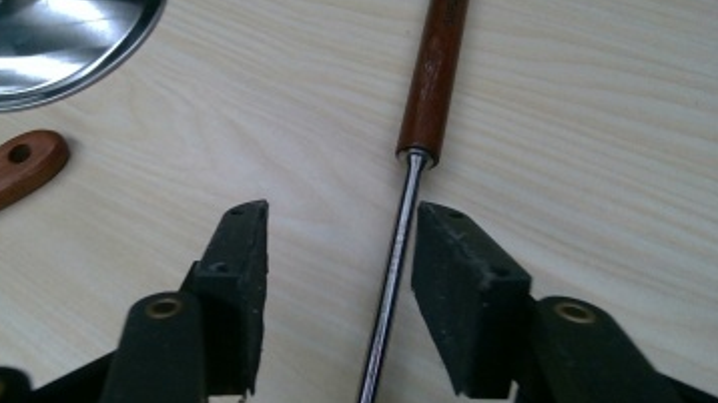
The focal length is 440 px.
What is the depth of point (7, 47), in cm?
22.4
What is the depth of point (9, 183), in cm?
18.3
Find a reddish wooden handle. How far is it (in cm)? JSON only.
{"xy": [428, 109], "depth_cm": 17.1}
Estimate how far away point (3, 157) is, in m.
0.186
